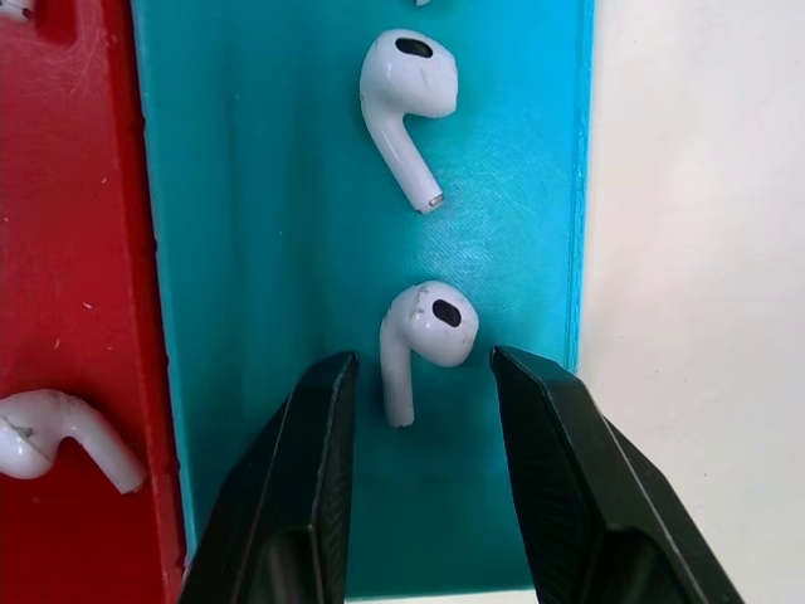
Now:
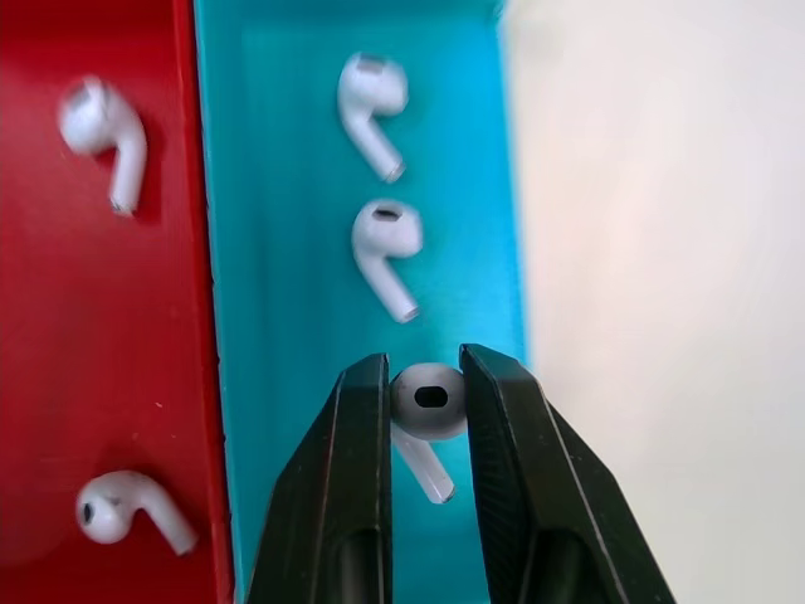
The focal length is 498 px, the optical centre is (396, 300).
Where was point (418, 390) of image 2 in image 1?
moved
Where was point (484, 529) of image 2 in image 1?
on the gripper
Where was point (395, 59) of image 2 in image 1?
out of view
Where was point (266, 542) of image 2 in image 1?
on the gripper
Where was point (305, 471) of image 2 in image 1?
on the gripper
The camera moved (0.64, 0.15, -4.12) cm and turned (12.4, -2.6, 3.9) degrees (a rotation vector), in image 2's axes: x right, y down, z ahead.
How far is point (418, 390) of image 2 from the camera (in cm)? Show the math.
Match in image 1: it moved, so can't triangulate
Depth ≈ 9.7 cm
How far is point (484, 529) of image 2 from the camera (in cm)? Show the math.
Match in image 1: it moves with the camera, so can't triangulate
Depth ≈ 7.6 cm
